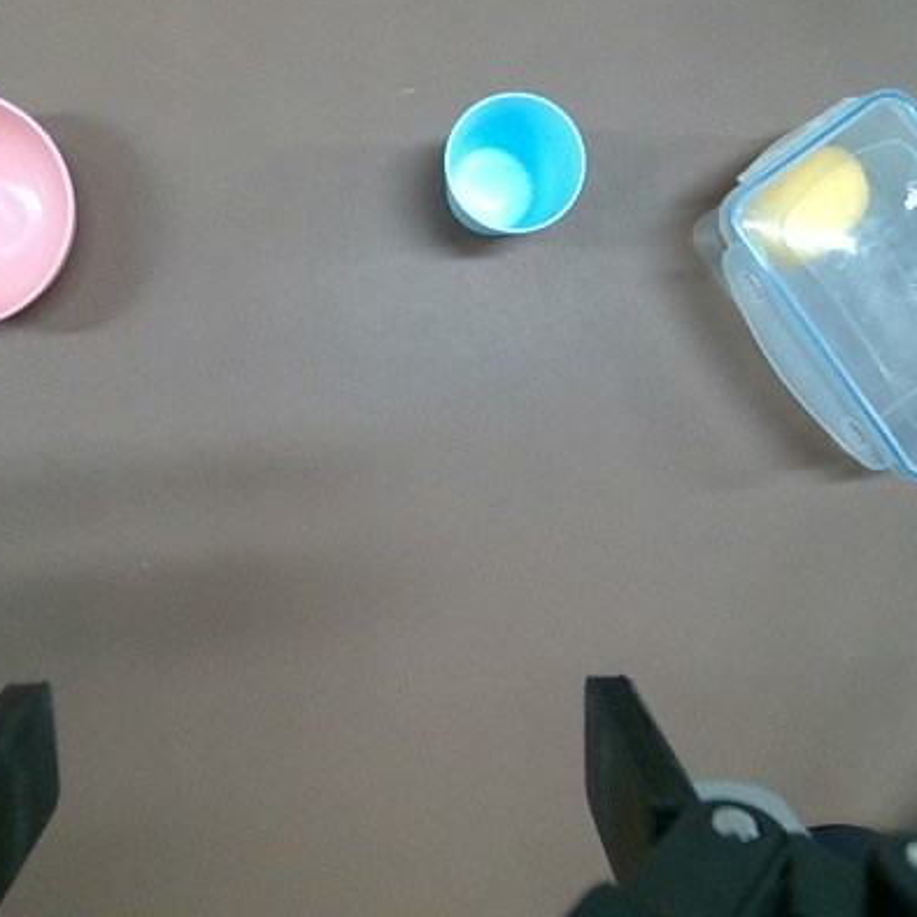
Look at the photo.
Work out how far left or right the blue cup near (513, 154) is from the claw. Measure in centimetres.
9.6 cm right

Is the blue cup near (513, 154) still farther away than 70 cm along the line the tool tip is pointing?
No

